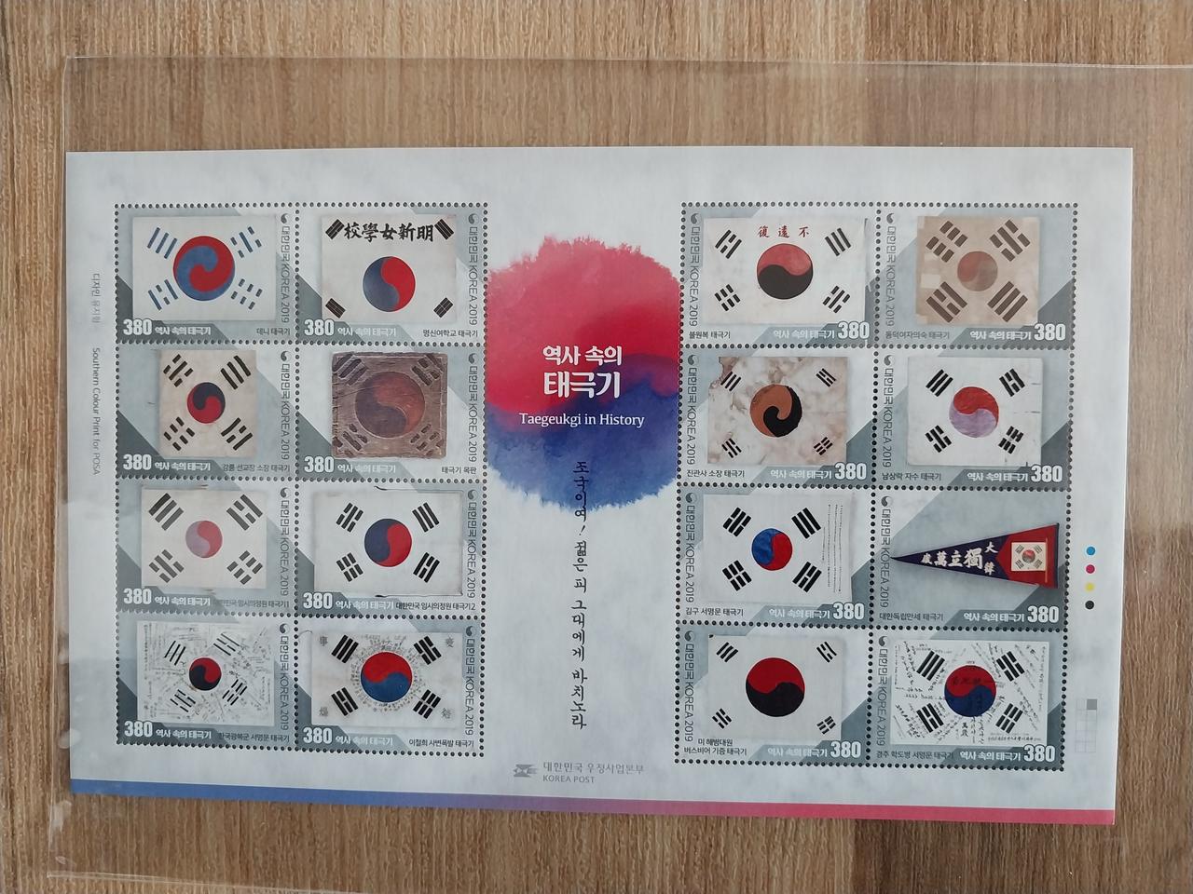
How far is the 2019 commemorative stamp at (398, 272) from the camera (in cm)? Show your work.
Endpoints: (316, 273), (482, 273)
Actual size: about 3.4 cm
Size in the image = 482 - 316 = 166 px
Focal length: about 900 px
Depth = focal length * actual size / size in the image = 900 * 3.4 / 166 = 18.4 cm
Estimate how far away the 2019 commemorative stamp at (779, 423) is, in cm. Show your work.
Endpoints: (695, 421), (865, 421)
Actual size: about 3.5 cm
Size in the image = 865 - 695 = 170 px
Depth = focal length * actual size / size in the image = 900 * 3.5 / 170 = 18.5 cm
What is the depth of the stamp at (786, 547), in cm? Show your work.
Endpoints: (681, 555), (869, 555)
Actual size: about 3.9 cm
Size in the image = 869 - 681 = 188 px
Depth = focal length * actual size / size in the image = 900 * 3.9 / 188 = 18.7 cm
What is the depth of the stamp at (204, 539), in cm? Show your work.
Endpoints: (118, 543), (290, 544)
Actual size: about 3.7 cm
Size in the image = sqrt((290 - 118)^2 + (544 - 543)^2) = 172 px
Depth = focal length * actual size / size in the image = 900 * 3.7 / 172 = 19.4 cm
